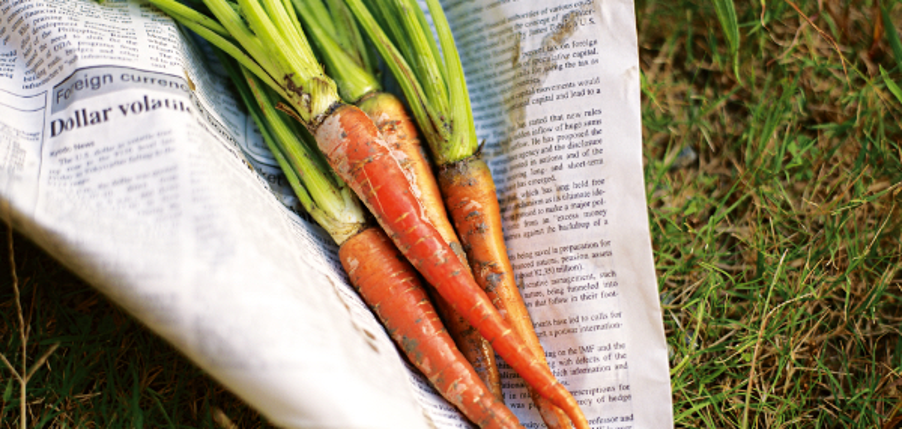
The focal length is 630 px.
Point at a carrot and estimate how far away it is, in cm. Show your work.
Pixel: (436, 212)
Endpoints: (385, 92), (496, 396)
Apparent size = √((496 − 385)² + (396 − 92)²) = 324 px
Real size ≈ 12.0 cm
Depth = focal length × real size ÷ apparent size = 630 × 12.0 ÷ 324 = 23.3 cm
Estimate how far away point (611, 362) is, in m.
0.221
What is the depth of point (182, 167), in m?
0.193
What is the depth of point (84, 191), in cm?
18.9
